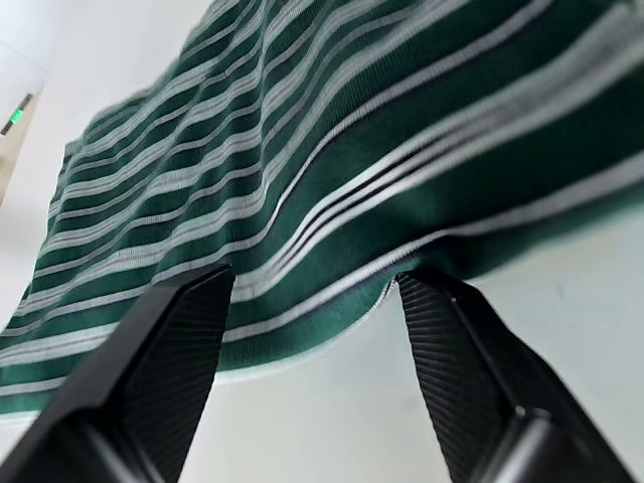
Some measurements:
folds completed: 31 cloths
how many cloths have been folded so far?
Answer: 31 cloths have been folded so far.
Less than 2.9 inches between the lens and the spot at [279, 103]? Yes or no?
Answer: no
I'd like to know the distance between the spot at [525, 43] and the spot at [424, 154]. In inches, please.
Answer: 1.8 inches
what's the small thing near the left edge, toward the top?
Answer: a thin green and black object, maybe a pen
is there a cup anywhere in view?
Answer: No, there's no cup in view.
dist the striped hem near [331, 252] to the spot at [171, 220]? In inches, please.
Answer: 4.5 inches
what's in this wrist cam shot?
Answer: A dark green fabric with pale stripes lies on a white surface, with two black gripper fingers at its near edge.
